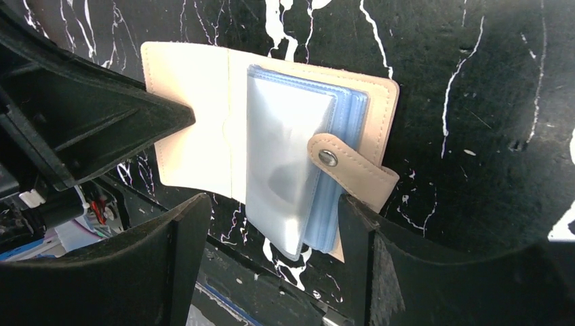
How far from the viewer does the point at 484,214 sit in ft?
0.411

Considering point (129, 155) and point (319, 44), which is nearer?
point (319, 44)

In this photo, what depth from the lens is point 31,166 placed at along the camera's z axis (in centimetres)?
15.0

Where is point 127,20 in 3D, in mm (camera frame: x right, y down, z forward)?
(-120, -109, 217)

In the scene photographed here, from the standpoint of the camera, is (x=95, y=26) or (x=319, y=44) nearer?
(x=319, y=44)

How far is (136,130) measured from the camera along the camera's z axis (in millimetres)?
180

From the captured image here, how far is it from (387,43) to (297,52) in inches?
1.78

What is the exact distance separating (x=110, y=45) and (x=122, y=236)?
0.215 metres

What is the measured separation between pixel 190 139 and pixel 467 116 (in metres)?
0.166

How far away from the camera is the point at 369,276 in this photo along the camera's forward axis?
0.097 meters

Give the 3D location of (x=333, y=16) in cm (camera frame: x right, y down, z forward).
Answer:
(2.0, -6.7, 13.1)

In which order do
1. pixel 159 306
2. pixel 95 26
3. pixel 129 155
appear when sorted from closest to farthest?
pixel 159 306, pixel 129 155, pixel 95 26

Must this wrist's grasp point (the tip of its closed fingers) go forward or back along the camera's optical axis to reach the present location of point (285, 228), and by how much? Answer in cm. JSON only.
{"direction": "forward", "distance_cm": 2.2}

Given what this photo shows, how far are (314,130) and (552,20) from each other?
91mm

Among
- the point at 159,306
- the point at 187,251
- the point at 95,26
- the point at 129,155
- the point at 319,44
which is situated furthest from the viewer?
the point at 95,26

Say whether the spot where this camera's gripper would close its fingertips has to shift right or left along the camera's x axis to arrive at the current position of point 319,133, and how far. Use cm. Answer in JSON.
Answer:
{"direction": "right", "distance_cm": 2.3}

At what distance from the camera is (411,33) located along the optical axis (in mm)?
116

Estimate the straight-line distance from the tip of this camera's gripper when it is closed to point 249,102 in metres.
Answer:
0.056

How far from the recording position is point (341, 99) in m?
0.133

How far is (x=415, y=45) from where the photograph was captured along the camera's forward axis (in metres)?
0.117

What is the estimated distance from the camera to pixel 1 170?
135 mm

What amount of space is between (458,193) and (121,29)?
254 millimetres

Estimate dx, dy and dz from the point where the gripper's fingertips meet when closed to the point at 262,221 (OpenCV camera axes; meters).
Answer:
(-0.008, 0.018, 0.037)

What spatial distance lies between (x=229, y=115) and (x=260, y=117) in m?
0.037

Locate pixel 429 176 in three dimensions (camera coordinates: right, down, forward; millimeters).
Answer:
(64, 5, 133)

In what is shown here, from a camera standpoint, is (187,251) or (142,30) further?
(142,30)

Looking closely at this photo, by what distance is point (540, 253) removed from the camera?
3.6 cm
